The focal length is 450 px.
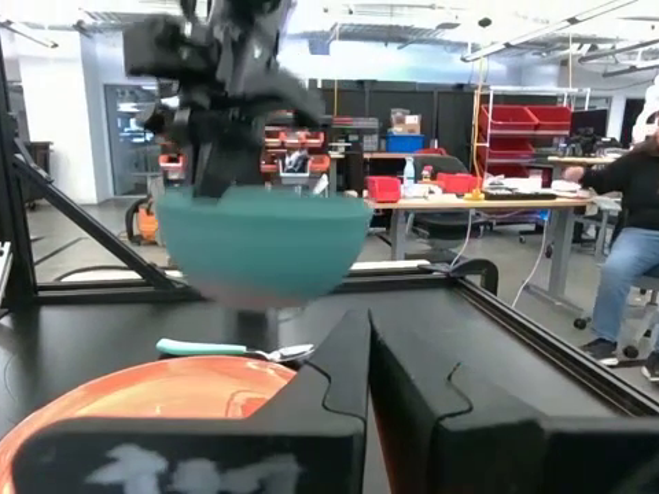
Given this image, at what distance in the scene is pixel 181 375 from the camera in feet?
1.450

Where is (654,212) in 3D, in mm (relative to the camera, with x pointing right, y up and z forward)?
(1407, 152, 1949)

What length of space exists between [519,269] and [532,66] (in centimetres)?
276.6

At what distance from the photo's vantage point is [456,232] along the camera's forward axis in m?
2.863

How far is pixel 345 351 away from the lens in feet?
0.261

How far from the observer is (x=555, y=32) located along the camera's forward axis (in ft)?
15.292

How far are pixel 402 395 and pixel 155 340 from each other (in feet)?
1.793

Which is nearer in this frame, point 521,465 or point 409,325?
point 521,465

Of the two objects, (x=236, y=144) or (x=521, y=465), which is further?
(x=236, y=144)

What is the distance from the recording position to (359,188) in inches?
104.61

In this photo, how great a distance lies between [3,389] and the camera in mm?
450

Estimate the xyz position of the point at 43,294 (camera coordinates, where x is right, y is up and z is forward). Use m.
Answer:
(-0.449, -0.074, 0.691)

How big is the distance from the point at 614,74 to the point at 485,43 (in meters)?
1.457

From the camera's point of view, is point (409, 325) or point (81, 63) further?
point (81, 63)

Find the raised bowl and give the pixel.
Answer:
(258, 247)

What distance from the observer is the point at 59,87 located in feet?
15.389

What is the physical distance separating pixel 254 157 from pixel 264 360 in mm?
245

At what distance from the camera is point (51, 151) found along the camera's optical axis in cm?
480.4
